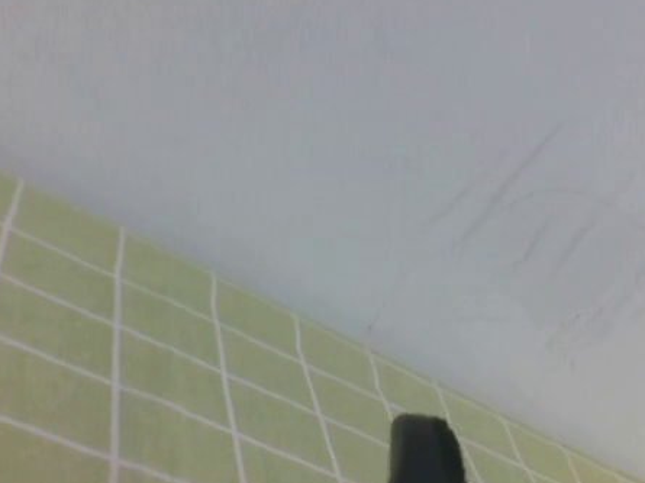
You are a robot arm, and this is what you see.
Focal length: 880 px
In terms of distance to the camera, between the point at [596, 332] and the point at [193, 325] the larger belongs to the point at [596, 332].
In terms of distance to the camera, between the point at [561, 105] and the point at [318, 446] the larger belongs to the point at [561, 105].
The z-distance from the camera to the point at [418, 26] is 408 millimetres.
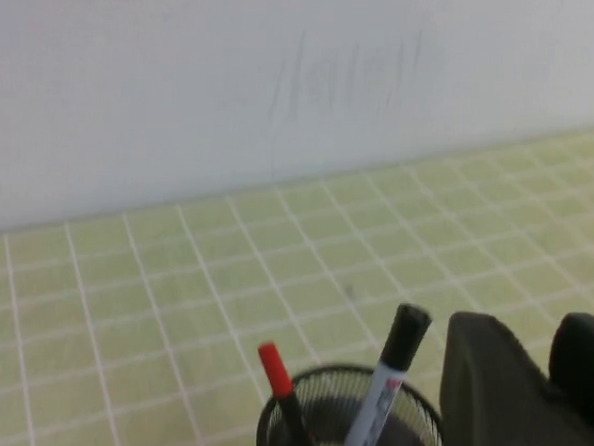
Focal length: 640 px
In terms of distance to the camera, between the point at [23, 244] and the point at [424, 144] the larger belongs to the point at [424, 144].
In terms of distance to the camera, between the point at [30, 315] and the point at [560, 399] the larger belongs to the point at [30, 315].
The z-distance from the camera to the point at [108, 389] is 429 millimetres.
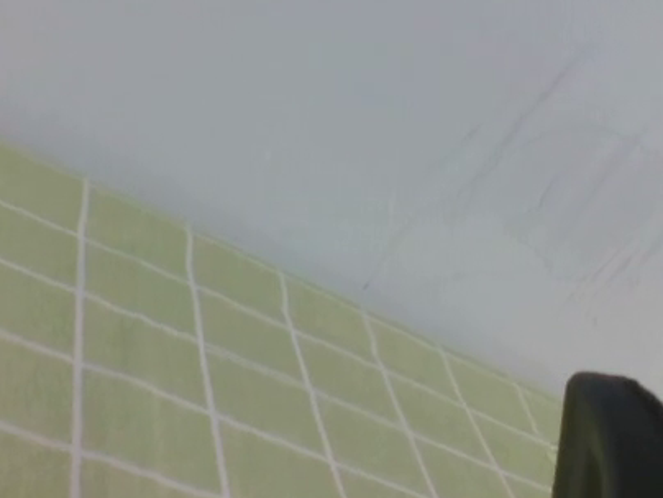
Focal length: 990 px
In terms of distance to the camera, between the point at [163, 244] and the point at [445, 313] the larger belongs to the point at [445, 313].
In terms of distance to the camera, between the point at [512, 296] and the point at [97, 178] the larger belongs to the point at [512, 296].
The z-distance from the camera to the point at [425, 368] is 466 millimetres.
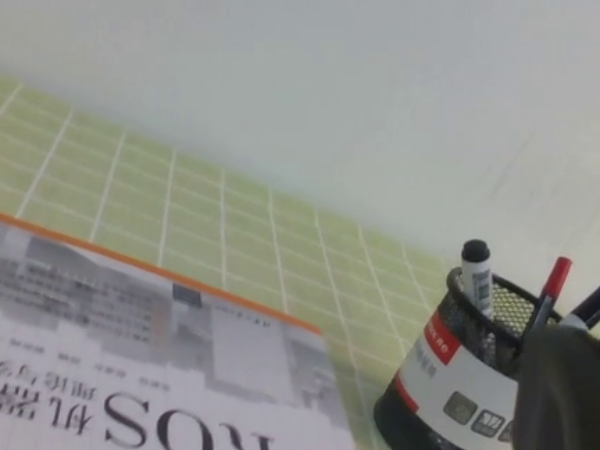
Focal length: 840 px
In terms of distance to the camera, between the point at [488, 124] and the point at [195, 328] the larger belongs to the point at [488, 124].
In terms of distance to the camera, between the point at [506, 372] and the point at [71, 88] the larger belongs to the point at [71, 88].
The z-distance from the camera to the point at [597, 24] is 766 millimetres.
